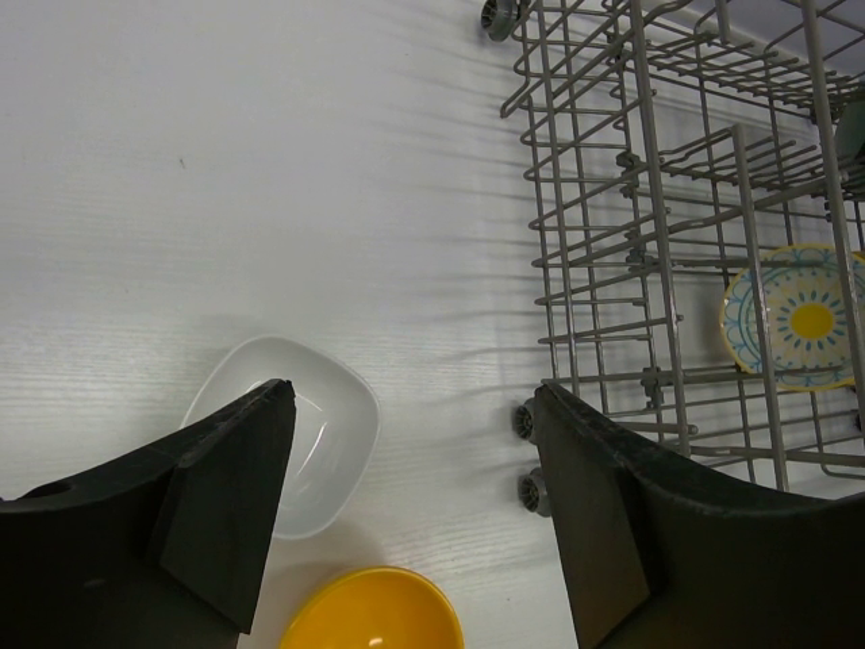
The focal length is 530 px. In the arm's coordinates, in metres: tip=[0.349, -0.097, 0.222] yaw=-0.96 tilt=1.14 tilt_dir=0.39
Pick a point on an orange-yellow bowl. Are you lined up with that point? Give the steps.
Orange-yellow bowl: pixel (383, 607)
Spot straight below the gripper: (288, 419)
Offset right in the image ≈ 0.057 m
Offset up in the image ≈ -0.113 m
Image right, in the arm's axes = (cos(yaw), sin(yaw)) = (cos(-0.96), sin(-0.96)) = (0.574, -0.819)
Image up, in the arm's axes = (-sin(yaw), cos(yaw)) = (0.819, 0.574)
Move = offset right · image right + offset up · image up = 0.057 · (0.574, -0.819) + (-0.113) · (0.819, 0.574) = (-0.060, -0.112) m
New position = tip + move = (0.349, -0.097) + (-0.060, -0.112) = (0.289, -0.209) m
Distance to move = √((-0.060)² + (-0.112)²) = 0.127 m
Lined up (within 0.02 m)? 0.127 ≥ 0.02, so no
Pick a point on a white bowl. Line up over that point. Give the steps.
White bowl: pixel (338, 406)
Spot straight below the gripper: (288, 419)
Offset right in the image ≈ 0.027 m
Offset up in the image ≈ 0.008 m
Image right, in the arm's axes = (cos(yaw), sin(yaw)) = (cos(-0.96), sin(-0.96)) = (0.574, -0.819)
Image up, in the arm's axes = (-sin(yaw), cos(yaw)) = (0.819, 0.574)
Move = offset right · image right + offset up · image up = 0.027 · (0.574, -0.819) + 0.008 · (0.819, 0.574) = (0.022, -0.018) m
New position = tip + move = (0.349, -0.097) + (0.022, -0.018) = (0.371, -0.115) m
Distance to move = √(0.022² + (-0.018)²) = 0.028 m
Lined up already (within 0.02 m)? 0.028 ≥ 0.02, so no
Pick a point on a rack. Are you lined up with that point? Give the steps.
Rack: pixel (656, 210)
Spot straight below the gripper: (288, 419)
Offset right in the image ≈ 0.162 m
Offset up in the image ≈ 0.106 m
Image right, in the arm's axes = (cos(yaw), sin(yaw)) = (cos(-0.96), sin(-0.96)) = (0.574, -0.819)
Image up, in the arm's axes = (-sin(yaw), cos(yaw)) = (0.819, 0.574)
Move = offset right · image right + offset up · image up = 0.162 · (0.574, -0.819) + 0.106 · (0.819, 0.574) = (0.180, -0.072) m
New position = tip + move = (0.349, -0.097) + (0.180, -0.072) = (0.529, -0.169) m
Distance to move = √(0.180² + (-0.072)²) = 0.194 m
Lined up (within 0.02 m)? 0.194 ≥ 0.02, so no
